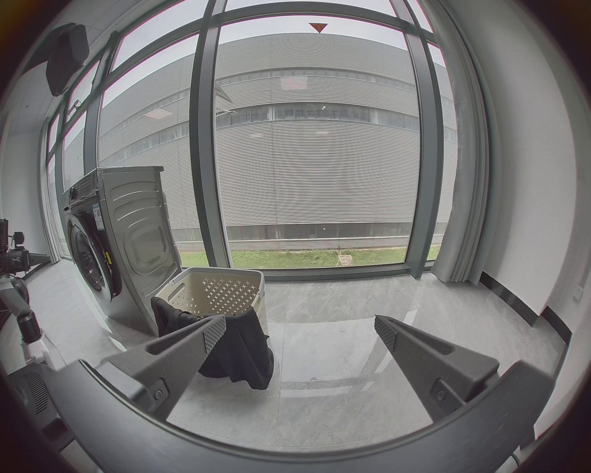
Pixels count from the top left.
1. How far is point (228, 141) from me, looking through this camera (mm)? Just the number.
873
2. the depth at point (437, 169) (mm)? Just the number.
757
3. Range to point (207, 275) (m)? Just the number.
0.635
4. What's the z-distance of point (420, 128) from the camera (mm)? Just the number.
807
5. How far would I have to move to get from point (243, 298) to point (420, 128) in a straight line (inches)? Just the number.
59.5
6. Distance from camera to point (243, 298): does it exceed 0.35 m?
Yes
